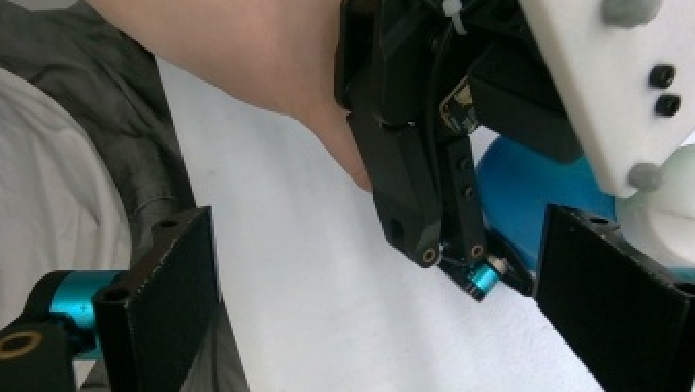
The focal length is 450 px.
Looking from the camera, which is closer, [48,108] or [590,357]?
[590,357]

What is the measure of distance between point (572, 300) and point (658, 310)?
0.072 feet

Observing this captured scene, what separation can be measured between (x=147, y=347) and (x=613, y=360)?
0.078m

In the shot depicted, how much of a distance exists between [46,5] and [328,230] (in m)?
1.149

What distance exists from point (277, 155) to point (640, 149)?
0.802ft

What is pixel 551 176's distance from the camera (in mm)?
156

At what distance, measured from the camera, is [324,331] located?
298mm

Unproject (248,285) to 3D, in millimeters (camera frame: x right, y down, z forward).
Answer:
(-68, 61, 303)

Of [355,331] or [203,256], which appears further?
[355,331]

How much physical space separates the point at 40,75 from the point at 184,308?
35.1 cm

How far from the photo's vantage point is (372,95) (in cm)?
12.3

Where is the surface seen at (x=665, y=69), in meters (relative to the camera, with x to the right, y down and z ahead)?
(0.064, -0.025, 0.093)

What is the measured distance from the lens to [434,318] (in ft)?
0.982

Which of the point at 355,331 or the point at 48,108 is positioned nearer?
the point at 355,331

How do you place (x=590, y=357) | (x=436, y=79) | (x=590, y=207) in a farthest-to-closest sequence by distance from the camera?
(x=590, y=207)
(x=436, y=79)
(x=590, y=357)

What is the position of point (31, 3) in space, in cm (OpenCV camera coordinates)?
(-76.8, -46.9, 106.1)

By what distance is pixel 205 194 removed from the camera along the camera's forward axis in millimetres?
313

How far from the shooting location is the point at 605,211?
0.144 meters

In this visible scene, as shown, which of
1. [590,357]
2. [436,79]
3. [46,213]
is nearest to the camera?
[590,357]

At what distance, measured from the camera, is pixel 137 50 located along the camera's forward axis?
0.369 metres

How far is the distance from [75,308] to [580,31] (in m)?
0.101

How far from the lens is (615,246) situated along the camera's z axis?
7.8 cm

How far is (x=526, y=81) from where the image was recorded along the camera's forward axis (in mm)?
95
